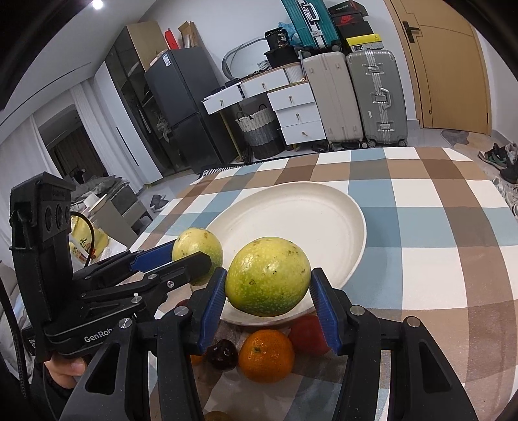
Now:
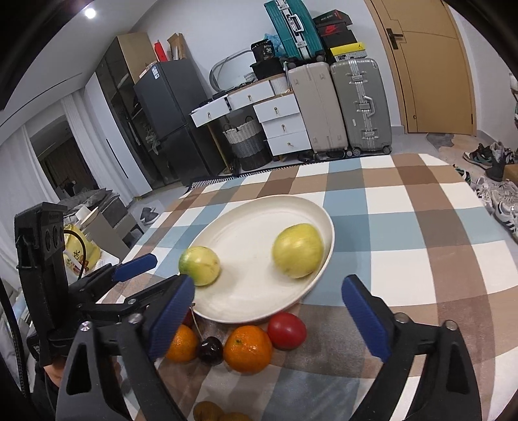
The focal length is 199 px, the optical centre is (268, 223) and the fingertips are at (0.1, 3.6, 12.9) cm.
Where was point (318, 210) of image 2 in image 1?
[345, 200]
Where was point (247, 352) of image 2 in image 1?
[268, 362]
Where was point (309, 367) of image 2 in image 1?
[334, 376]
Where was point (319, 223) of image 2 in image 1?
[347, 214]
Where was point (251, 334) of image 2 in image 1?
[273, 340]
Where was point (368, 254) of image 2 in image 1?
[398, 250]
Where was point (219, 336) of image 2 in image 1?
[232, 338]
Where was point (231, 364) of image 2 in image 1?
[247, 373]
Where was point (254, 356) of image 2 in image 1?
[275, 365]
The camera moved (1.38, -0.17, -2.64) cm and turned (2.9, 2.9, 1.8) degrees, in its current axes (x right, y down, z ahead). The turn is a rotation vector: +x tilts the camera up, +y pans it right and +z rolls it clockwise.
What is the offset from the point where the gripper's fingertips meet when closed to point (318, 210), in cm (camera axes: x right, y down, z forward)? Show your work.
Same point in image 1: (345, 200)
Lens distortion: too large to triangulate
Depth by eye: about 25.9 cm
Right of the camera = (x - centre x) * depth / focal length = (318 - 268) * 25.9 / 199 = 6.5 cm
Down from the camera = (y - centre y) * depth / focal length = (210 - 223) * 25.9 / 199 = -1.7 cm
From the fingertips = (right, down, depth) - fingertips = (6.5, -1.7, 25.9) - (0.1, 3.6, 12.9) = (6.4, -5.3, 13.0) cm
Between the fingers? no
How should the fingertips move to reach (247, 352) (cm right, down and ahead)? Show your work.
Same point in image 1: (268, 362)
Lens distortion: noticeable, but triangulation still works here
Corrected for the turn = (268, 362) rotated by (-2.9, -2.9, -1.8) degrees = (262, 378)
Shift in y = 378 - 352 = 26 px
Pixels from centre = 378 - 223 = 155 px
Depth = (focal length * move down - pixels from centre * move ahead) / shift = (199 * (-0.17) - 155 * (-2.64)) / 26 = (-33.83 - (-409.2)) / 26 = 375.37 / 26 = 14.4 cm
Right of the camera: about -1.8 cm
Down from the camera: about 11.1 cm
From the fingertips = (right, down, depth) - fingertips = (-1.8, 11.1, 14.4) - (0.1, 3.6, 12.9) = (-1.9, 7.5, 1.5) cm
Between the fingers? no
